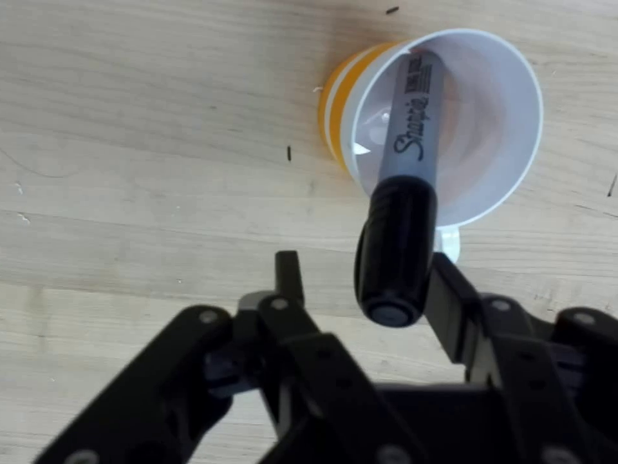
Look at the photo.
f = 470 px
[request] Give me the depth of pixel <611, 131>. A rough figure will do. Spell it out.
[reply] twenty-eight centimetres
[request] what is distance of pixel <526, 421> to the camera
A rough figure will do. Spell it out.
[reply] eight centimetres
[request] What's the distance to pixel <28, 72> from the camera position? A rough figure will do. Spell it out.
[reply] twenty-two centimetres
